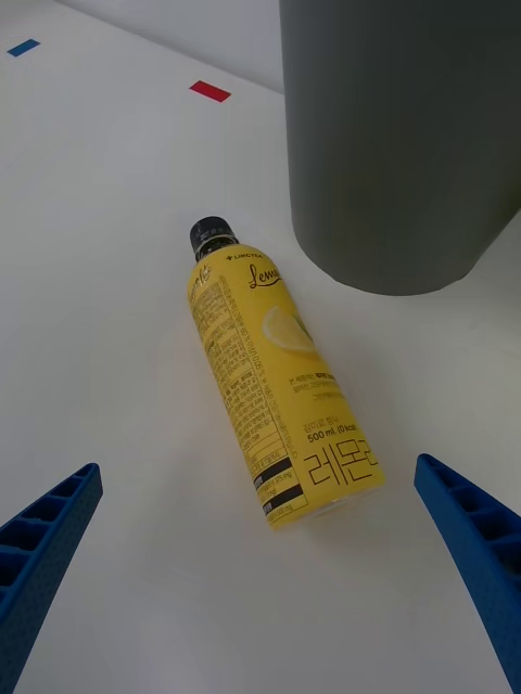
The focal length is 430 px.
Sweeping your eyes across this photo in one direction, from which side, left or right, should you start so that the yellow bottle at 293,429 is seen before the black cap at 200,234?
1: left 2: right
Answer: 2
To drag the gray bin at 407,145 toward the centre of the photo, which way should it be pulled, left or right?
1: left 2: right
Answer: 1
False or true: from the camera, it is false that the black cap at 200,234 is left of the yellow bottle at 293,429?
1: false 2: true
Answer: 1
